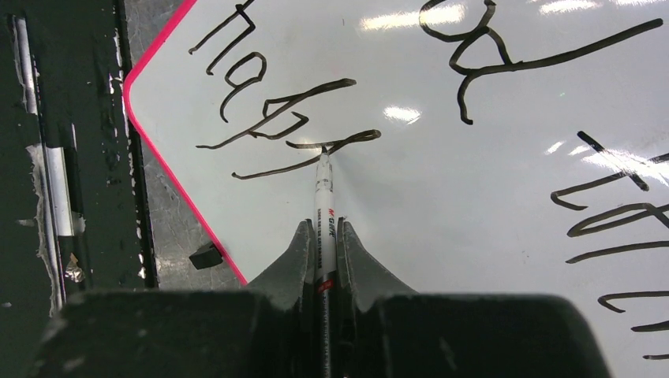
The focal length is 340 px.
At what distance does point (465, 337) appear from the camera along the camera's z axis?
3.1 cm

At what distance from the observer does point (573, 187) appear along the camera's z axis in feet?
0.501

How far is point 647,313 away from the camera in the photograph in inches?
6.38

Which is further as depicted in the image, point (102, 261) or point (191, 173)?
point (102, 261)

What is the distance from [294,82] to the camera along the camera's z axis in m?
0.188

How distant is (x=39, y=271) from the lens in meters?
0.259

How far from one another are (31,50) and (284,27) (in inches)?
8.53

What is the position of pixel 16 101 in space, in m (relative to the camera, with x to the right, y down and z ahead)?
(-0.235, -0.066, 0.252)

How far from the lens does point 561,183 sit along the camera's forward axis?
0.506 feet

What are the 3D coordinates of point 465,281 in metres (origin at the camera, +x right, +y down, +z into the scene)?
(0.075, 0.052, 0.193)

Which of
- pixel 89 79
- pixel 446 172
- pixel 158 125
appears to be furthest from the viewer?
pixel 89 79

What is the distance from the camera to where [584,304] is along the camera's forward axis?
171 mm

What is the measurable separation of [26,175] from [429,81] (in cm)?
29.5

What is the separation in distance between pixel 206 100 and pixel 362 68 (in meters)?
0.107

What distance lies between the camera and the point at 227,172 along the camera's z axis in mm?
233

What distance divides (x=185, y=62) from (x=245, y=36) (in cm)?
5.0

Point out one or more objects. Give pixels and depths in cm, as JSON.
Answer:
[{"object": "white marker", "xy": [323, 201], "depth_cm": 15.4}]
